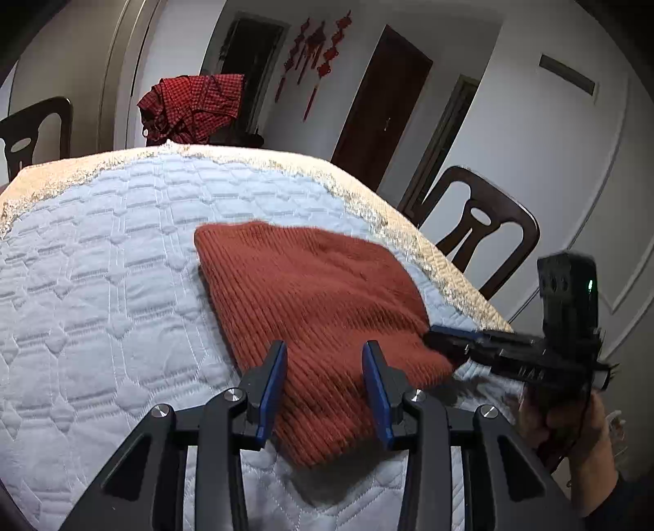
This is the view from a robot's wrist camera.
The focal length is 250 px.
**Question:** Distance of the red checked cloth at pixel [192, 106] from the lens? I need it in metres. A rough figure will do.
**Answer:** about 0.72 m

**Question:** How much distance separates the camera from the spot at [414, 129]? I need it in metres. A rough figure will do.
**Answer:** about 2.32 m

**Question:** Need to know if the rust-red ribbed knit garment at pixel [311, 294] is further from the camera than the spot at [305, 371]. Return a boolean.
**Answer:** true

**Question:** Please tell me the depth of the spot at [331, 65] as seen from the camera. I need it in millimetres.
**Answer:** about 1802 mm

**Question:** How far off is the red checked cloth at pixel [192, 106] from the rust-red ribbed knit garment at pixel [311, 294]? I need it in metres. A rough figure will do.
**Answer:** about 1.02 m

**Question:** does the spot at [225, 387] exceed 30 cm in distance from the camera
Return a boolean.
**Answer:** false

